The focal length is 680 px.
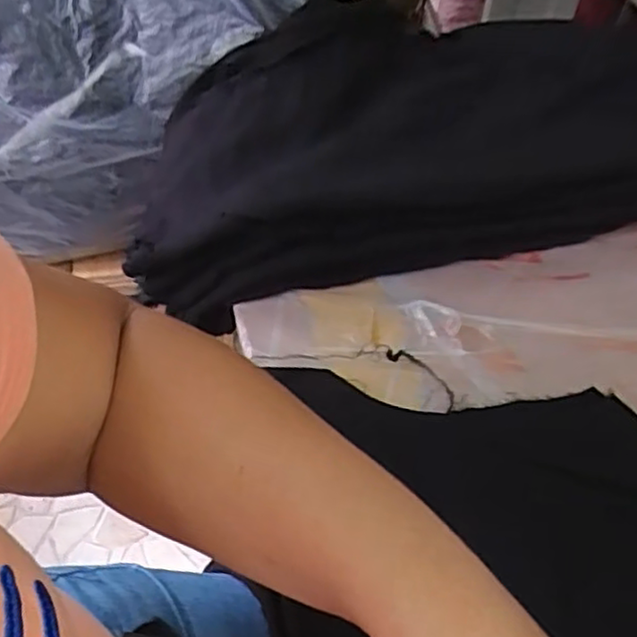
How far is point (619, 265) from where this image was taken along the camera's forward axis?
0.563 meters

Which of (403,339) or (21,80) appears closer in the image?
(403,339)

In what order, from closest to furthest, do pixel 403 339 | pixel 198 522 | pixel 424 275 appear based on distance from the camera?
pixel 198 522, pixel 403 339, pixel 424 275

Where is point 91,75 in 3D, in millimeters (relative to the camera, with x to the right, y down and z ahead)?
(-232, -237, 722)

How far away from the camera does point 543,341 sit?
19.95 inches

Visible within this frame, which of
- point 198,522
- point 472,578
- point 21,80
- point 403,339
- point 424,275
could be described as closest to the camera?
point 472,578

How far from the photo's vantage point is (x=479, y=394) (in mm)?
466

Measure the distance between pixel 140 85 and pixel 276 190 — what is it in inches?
11.75

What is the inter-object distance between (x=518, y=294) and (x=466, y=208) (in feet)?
0.258

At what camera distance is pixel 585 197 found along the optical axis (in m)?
0.572

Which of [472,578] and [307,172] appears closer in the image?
[472,578]

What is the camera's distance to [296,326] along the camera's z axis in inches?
20.17

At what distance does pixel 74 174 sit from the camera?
2.475ft

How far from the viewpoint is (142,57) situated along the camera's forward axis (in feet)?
2.414

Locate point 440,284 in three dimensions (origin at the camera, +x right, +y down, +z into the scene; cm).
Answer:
(9.2, -2.1, 54.1)

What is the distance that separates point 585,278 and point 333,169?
0.212m

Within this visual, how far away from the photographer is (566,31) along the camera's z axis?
0.734m

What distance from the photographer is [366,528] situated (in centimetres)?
20.2

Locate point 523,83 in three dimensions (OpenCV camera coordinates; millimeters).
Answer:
(180, -201, 667)

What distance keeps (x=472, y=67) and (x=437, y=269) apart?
0.242 metres

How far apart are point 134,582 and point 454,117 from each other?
48.0cm

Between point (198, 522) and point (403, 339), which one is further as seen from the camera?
point (403, 339)

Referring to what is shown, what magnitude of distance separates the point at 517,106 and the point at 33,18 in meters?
0.458
